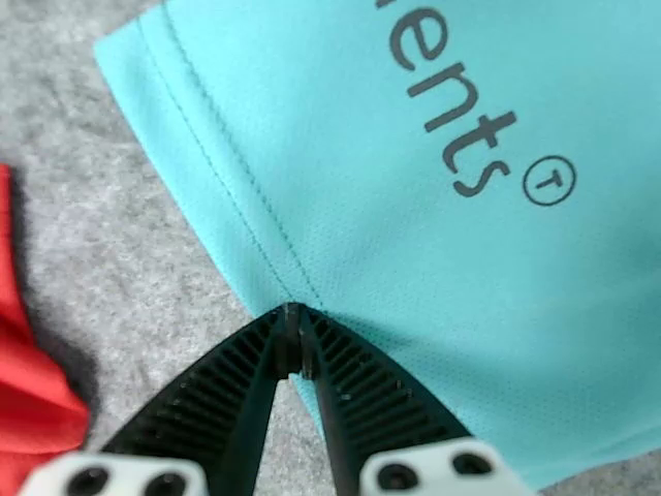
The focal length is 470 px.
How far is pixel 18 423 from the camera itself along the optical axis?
0.123 meters

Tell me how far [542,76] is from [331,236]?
0.059 metres

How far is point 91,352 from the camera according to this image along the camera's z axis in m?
0.133

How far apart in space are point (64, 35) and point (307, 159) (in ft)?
0.210

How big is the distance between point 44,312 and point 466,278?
11.3cm

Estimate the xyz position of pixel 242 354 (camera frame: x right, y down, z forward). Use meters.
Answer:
(-0.017, 0.025, 0.105)

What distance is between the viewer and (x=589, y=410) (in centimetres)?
12.0

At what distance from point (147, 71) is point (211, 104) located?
0.054 feet

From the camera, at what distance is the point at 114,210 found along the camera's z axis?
0.121 m

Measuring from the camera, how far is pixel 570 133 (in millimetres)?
107

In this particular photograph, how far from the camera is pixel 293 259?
11.8 cm

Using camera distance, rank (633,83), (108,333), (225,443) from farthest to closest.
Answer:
(108,333) > (633,83) > (225,443)

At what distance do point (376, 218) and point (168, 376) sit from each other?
0.242 feet

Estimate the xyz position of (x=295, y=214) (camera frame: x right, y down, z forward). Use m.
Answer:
(-0.005, -0.007, 0.115)

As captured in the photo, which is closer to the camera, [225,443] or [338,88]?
[225,443]

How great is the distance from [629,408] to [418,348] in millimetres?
55

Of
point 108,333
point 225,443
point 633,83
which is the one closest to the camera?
point 225,443

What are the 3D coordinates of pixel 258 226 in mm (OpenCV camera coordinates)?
(-14, -4, 116)

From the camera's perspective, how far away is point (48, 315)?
13.0 centimetres

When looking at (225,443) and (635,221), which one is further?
(635,221)

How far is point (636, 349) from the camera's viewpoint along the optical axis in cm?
11.6

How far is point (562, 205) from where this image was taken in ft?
0.364
